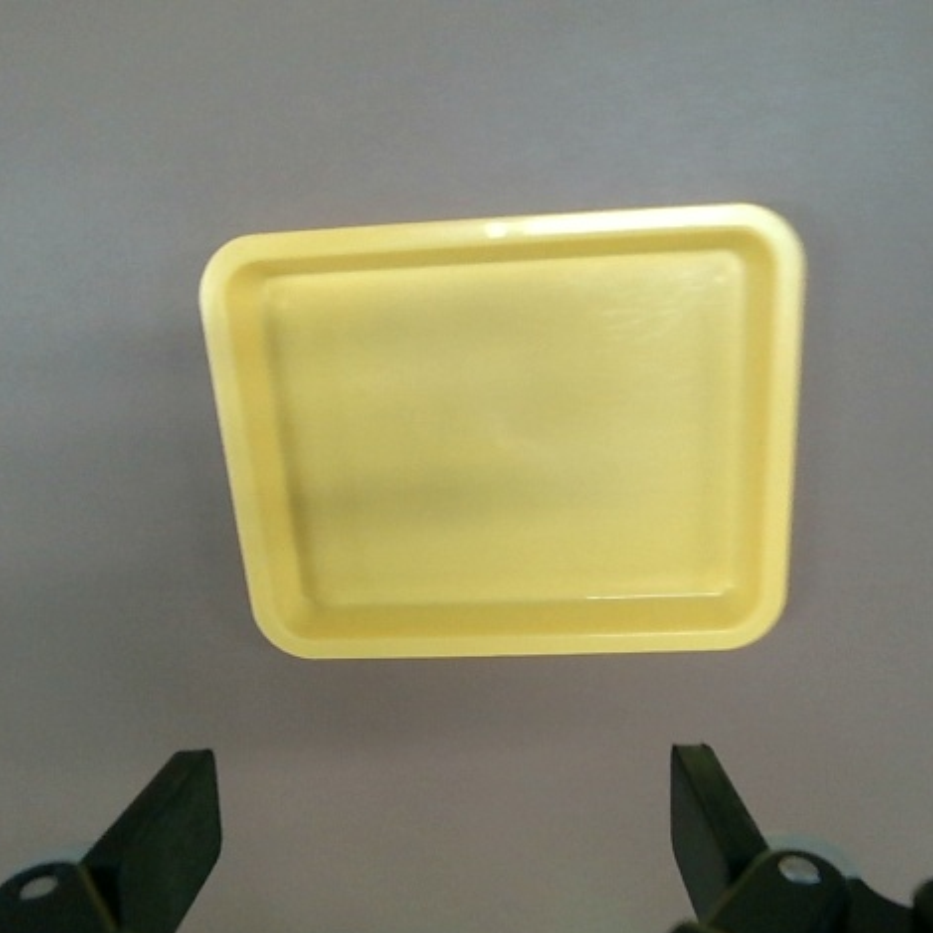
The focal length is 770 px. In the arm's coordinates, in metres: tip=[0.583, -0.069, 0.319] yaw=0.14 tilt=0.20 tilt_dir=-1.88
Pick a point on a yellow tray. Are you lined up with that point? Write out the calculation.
Yellow tray: pixel (506, 432)
Going straight down, the gripper lands at: (517, 425)
Offset right in the picture ≈ -0.008 m
Offset up in the picture ≈ -0.004 m
Picture right, in the arm's axes = (cos(yaw), sin(yaw)) = (cos(0.14), sin(0.14)) = (0.990, 0.140)
Picture up, in the arm's axes = (-sin(yaw), cos(yaw)) = (-0.140, 0.990)
Move = offset right × picture right + offset up × picture up = -0.008 × (0.990, 0.140) + (-0.004) × (-0.140, 0.990) = (-0.007, -0.005) m
Goal = tip + move = (0.583, -0.069) + (-0.007, -0.005) = (0.576, -0.074) m
Distance to move = √((-0.007)² + (-0.005)²) = 0.009 m
Lined up (within 0.02 m)? 0.009 < 0.02, so yes
